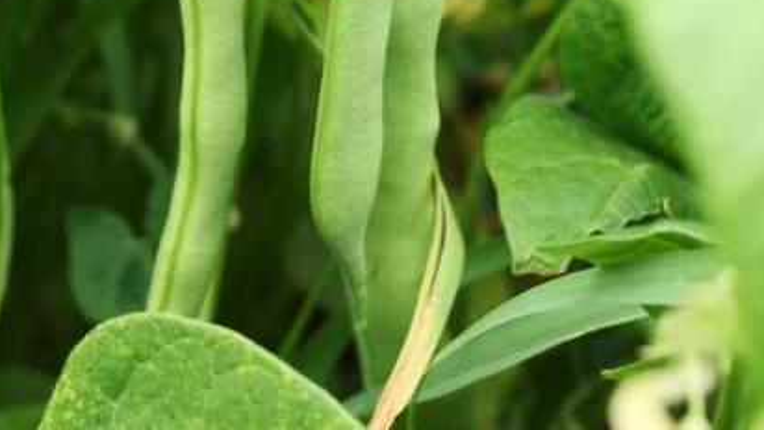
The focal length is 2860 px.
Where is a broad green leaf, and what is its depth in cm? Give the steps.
Pixel: (564, 316)
Endpoints: (420, 390), (716, 256)
Apparent size = √((716 − 420)² + (390 − 256)²) = 325 px
Actual size ≈ 5.4 cm
Distance from the camera = focal length × actual size ÷ apparent size = 2860 × 5.4 ÷ 325 = 47.5 cm
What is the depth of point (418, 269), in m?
0.49
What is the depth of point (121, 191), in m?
0.67
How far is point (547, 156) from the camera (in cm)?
49.5
